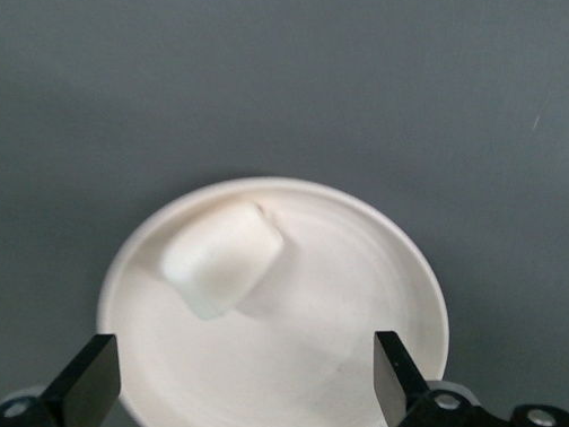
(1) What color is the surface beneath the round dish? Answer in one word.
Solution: Gray
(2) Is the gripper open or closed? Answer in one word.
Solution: Open
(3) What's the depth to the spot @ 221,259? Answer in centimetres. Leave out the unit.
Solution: 24.9
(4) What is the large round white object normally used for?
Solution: It is normally used for holding or serving food.
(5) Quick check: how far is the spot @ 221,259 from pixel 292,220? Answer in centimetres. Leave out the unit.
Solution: 4.6
